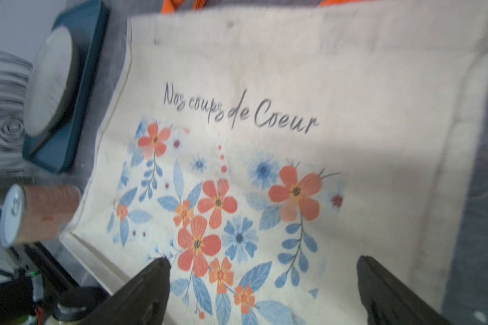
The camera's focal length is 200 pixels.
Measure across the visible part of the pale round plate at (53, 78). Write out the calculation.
Actual span ≈ 20.3 cm
Edges: (39, 135), (66, 28)
Span in pixels = √((66 − 39)² + (135 − 28)²) = 110 px
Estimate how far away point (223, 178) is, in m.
0.194
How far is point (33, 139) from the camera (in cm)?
43.4
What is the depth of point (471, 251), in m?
0.110
